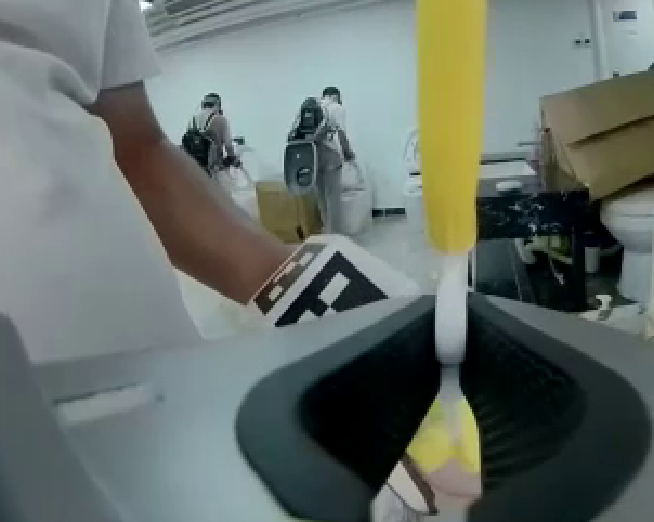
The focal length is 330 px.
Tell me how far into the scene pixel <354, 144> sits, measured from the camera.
3.62 meters

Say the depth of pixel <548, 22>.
2.17 meters

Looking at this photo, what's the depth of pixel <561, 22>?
2.10 meters

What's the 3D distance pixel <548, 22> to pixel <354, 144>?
2.60 meters

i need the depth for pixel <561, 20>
2.09 meters

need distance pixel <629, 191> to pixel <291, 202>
2.95 meters

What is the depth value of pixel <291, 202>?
3.39 meters

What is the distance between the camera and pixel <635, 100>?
0.75 meters

